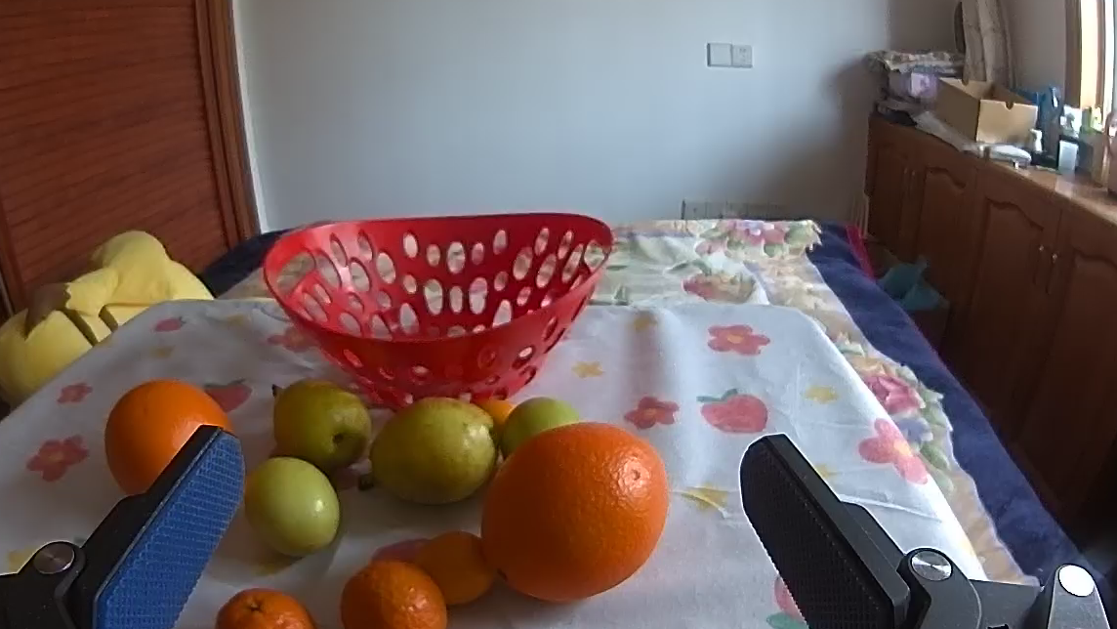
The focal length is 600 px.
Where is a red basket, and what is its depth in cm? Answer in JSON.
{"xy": [438, 301], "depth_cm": 52.2}
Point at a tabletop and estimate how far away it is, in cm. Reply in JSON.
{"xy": [754, 394], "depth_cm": 39.4}
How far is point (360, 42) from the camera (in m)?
2.198
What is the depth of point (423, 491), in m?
0.295
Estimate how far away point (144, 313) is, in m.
0.577
